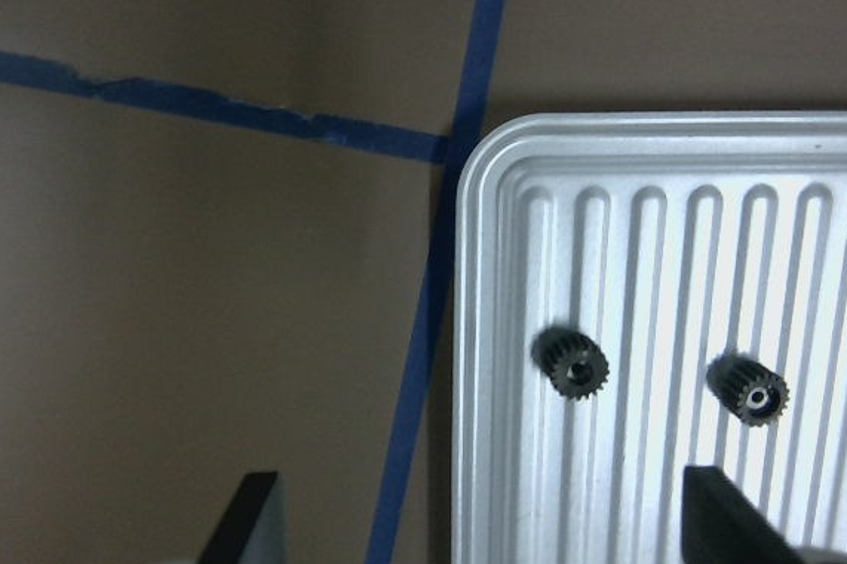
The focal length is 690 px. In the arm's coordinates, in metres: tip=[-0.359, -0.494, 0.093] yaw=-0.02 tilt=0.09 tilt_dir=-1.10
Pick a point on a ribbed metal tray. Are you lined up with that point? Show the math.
Ribbed metal tray: at (683, 238)
Going straight down, the gripper lands at: (452, 362)
Error right in the image ~ 0.083 m
Error up in the image ~ 0.043 m
Image right, in the arm's axes = (cos(yaw), sin(yaw)) = (cos(-0.02), sin(-0.02)) = (1.000, -0.020)
Image up, in the arm's axes = (-sin(yaw), cos(yaw)) = (0.020, 1.000)
Move = error right * image right + error up * image up = 0.083 * (1.000, -0.020) + 0.043 * (0.020, 1.000) = (0.084, 0.041) m
Target = tip + move = (-0.359, -0.494) + (0.084, 0.041) = (-0.275, -0.453) m
Distance to move = sqrt(0.084**2 + 0.041**2) = 0.093 m
Lined up (within 0.02 m)? 0.093 >= 0.02, so no
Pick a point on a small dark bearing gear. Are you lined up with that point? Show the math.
Small dark bearing gear: at (755, 394)
Going straight down, the gripper lands at: (452, 362)
Error right in the image ~ 0.113 m
Error up in the image ~ -0.017 m
Image right, in the arm's axes = (cos(yaw), sin(yaw)) = (cos(-0.02), sin(-0.02)) = (1.000, -0.020)
Image up, in the arm's axes = (-sin(yaw), cos(yaw)) = (0.020, 1.000)
Move = error right * image right + error up * image up = 0.113 * (1.000, -0.020) + (-0.017) * (0.020, 1.000) = (0.113, -0.019) m
Target = tip + move = (-0.359, -0.494) + (0.113, -0.019) = (-0.246, -0.513) m
Distance to move = sqrt(0.113**2 + (-0.019)**2) = 0.115 m
Lined up (within 0.02 m)? 0.115 >= 0.02, so no
